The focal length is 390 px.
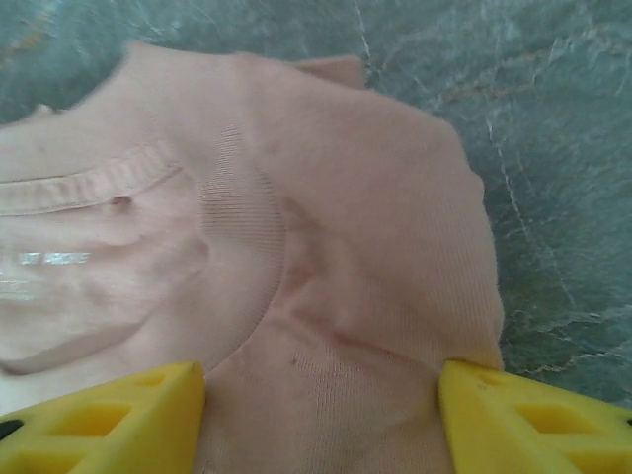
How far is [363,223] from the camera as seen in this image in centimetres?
9.6

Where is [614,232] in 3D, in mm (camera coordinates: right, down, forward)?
(67, 0, 87)

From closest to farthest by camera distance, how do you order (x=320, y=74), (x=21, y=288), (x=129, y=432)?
(x=129, y=432) → (x=320, y=74) → (x=21, y=288)

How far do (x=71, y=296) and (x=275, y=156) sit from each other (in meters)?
0.09

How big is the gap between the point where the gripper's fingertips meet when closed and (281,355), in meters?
0.01

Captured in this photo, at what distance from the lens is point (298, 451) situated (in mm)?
92

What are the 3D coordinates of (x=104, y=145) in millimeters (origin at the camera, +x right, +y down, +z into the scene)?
(-73, -30, 130)

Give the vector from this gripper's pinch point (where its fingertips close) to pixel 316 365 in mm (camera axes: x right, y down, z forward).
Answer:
(-1, -3, 2)

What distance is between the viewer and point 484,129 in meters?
0.10

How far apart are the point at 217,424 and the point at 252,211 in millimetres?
56

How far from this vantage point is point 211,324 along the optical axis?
0.11 metres

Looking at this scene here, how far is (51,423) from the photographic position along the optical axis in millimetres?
64

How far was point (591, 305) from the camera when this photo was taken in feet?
0.30

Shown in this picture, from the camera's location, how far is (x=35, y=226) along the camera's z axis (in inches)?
5.39

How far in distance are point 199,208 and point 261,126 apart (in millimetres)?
31

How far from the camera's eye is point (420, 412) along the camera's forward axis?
0.09 m

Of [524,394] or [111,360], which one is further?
[111,360]

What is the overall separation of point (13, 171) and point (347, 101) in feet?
0.41

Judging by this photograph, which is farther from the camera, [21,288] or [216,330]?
[21,288]

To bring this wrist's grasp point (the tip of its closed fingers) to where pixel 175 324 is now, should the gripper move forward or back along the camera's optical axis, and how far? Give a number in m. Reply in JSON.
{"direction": "forward", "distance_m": 0.023}

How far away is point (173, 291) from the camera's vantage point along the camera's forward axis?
0.12 meters

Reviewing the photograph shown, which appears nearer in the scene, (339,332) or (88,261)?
(339,332)

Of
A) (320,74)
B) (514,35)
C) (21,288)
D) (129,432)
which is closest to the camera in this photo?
(129,432)

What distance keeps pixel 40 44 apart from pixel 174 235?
118mm

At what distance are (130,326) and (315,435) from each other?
0.07 metres

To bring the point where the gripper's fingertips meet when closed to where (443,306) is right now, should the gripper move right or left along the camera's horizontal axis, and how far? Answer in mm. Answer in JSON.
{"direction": "right", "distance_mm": 28}

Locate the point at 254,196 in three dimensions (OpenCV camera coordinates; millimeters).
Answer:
(-18, -11, 109)
